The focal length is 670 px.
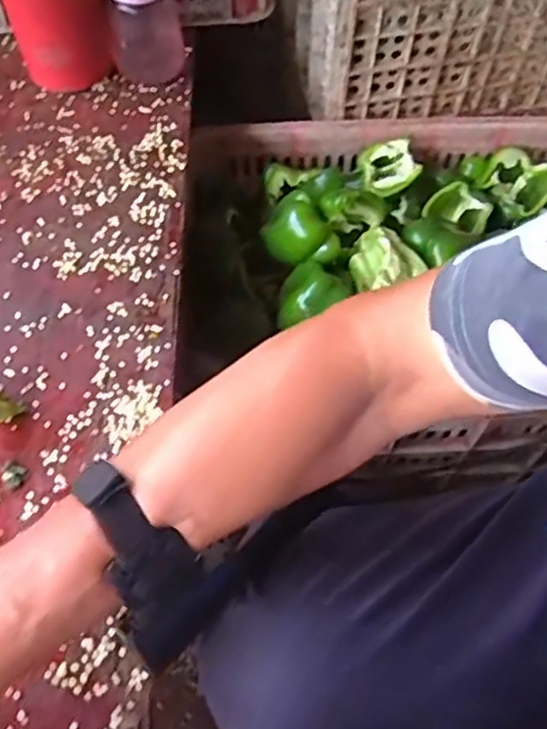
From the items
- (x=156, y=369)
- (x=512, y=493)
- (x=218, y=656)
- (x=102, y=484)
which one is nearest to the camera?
(x=102, y=484)

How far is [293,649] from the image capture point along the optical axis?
34.7cm

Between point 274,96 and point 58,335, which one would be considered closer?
point 58,335

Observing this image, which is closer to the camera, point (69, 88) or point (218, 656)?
point (218, 656)

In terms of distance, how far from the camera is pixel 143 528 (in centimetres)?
31.6

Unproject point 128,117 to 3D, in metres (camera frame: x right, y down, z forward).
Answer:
(-0.144, -0.246, 0.650)

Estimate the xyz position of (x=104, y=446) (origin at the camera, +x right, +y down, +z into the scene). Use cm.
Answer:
(-12.3, 5.8, 49.7)

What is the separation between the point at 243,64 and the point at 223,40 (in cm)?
4.8

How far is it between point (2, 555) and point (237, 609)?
12.1cm

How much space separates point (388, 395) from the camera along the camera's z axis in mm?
322

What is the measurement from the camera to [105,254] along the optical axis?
57.4cm

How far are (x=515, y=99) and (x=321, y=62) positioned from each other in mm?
233

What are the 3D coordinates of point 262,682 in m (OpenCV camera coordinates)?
(-0.006, 0.158, 0.350)

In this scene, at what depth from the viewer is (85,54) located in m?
0.652

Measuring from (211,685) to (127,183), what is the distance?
1.405 ft

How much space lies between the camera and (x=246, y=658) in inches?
13.96

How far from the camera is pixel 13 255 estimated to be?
1.870 ft

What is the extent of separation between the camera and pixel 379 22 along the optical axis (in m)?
0.655

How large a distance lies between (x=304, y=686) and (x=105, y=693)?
0.148 metres

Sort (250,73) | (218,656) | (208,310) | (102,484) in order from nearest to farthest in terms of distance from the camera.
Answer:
(102,484), (218,656), (208,310), (250,73)

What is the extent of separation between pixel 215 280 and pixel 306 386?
38.9 centimetres

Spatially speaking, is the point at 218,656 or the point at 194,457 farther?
the point at 218,656

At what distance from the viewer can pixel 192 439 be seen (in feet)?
1.065
